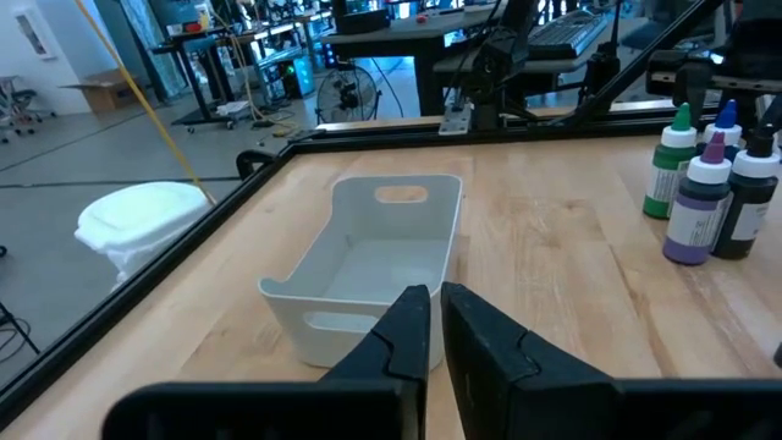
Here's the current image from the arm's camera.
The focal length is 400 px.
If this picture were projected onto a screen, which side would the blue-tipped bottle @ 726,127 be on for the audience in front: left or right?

Right

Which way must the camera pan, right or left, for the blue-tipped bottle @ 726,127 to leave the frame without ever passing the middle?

Left

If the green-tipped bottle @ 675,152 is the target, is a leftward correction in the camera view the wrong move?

Yes

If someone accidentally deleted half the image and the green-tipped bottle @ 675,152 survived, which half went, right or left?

Left

